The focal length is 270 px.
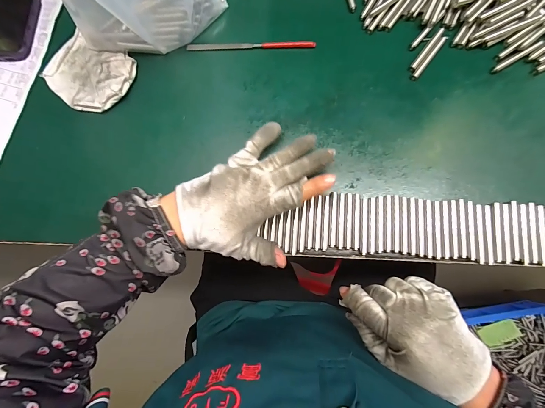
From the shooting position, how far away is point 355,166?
0.977 ft

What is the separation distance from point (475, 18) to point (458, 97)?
8.9 centimetres

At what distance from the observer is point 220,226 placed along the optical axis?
0.24 m

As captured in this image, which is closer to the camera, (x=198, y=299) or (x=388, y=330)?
(x=388, y=330)

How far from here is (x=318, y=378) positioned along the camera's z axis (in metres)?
0.21

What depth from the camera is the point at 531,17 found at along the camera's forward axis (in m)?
0.29

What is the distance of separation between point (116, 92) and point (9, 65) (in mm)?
180

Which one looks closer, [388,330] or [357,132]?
[388,330]

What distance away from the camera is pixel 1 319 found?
18.2 centimetres

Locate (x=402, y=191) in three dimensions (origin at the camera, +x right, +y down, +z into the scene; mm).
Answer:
(138, -13, 287)

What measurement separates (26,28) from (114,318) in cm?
41.6

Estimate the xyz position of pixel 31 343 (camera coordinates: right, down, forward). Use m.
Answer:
(-0.167, 0.096, 0.187)

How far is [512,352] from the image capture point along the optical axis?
0.79 metres

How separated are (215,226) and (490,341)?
96.1cm

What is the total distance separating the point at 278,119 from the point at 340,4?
0.17m

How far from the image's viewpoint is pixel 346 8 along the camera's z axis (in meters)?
0.33

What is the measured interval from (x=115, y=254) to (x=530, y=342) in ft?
3.59

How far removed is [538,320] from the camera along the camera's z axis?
2.543 ft

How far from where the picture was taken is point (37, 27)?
37.7cm

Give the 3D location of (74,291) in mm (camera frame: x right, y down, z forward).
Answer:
(-149, 66, 204)

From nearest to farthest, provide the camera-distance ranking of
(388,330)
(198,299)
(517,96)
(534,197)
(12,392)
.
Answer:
(12,392), (388,330), (534,197), (517,96), (198,299)

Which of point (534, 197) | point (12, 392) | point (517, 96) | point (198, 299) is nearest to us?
point (12, 392)

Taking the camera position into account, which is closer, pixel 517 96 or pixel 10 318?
pixel 10 318
